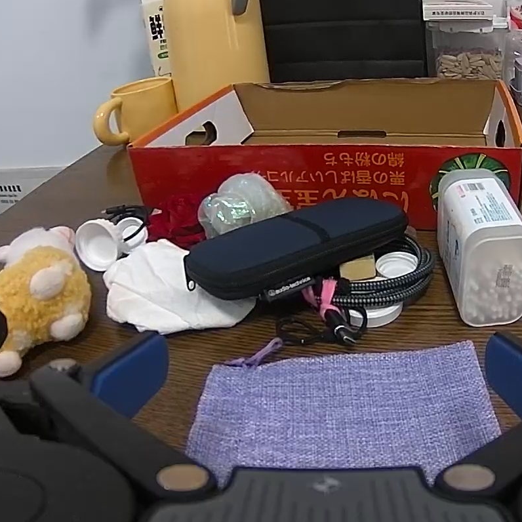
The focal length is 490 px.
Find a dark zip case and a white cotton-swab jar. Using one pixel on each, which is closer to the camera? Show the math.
Dark zip case: pixel (295, 248), depth ~ 27.9 cm
White cotton-swab jar: pixel (485, 245), depth ~ 24.7 cm
Depths: 24.7 < 27.9
Closer to the camera: white cotton-swab jar
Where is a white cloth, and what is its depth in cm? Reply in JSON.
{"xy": [164, 291], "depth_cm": 31.0}
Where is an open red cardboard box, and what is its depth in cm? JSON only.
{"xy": [328, 166], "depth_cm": 36.4}
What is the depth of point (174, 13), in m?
0.598
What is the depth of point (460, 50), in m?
0.662
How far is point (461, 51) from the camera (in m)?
0.662
